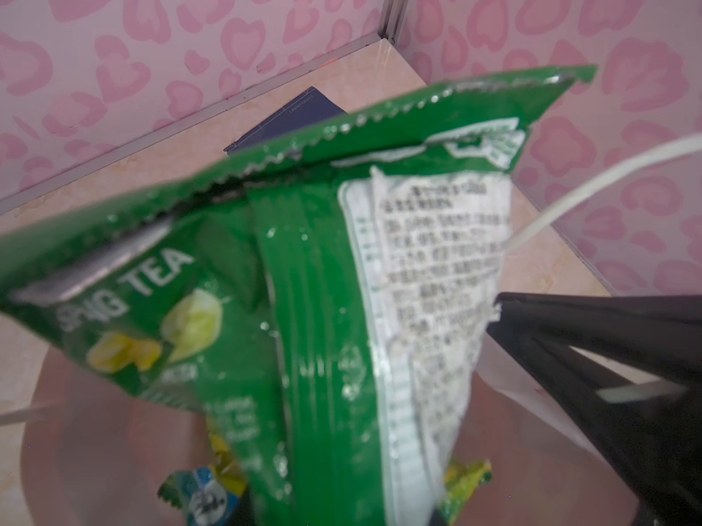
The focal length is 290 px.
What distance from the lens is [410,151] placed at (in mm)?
64

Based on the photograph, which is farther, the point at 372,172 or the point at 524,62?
the point at 524,62

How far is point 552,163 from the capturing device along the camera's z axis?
0.50m

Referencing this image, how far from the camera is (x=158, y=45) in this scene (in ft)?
1.22

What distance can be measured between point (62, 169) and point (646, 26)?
76.3 centimetres

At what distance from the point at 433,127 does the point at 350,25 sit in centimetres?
61.5

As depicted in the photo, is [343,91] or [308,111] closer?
[308,111]

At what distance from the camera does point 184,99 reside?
0.45m

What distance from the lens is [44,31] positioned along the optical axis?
295 millimetres

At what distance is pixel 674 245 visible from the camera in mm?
428

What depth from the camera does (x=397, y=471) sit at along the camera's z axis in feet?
0.18

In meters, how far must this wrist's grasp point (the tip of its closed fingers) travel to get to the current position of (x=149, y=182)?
0.45

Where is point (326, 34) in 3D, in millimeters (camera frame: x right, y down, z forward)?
(-46, -382, 523)

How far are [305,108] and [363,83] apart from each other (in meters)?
0.12

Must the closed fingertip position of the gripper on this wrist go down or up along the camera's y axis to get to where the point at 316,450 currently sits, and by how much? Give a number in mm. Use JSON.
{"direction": "up", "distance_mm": 21}

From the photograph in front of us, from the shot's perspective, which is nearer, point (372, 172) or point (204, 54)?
point (372, 172)

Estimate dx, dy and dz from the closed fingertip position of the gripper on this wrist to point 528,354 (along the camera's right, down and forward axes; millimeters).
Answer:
(75, -17, 25)

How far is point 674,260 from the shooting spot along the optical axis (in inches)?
17.21

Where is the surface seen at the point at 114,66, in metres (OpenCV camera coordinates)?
(-0.302, -0.236, 0.357)

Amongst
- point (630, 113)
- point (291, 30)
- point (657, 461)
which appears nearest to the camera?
point (657, 461)

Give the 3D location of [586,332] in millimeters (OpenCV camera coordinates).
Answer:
(77, 21, 101)

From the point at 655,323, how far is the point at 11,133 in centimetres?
59.6

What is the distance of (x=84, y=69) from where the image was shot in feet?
1.11

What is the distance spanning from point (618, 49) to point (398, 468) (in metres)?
0.52

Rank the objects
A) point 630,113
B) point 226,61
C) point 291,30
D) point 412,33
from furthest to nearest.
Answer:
point 412,33, point 291,30, point 226,61, point 630,113

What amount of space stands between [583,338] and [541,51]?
0.49 m

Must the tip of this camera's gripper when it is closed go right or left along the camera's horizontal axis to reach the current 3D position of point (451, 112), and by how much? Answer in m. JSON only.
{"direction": "right", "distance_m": 0.027}
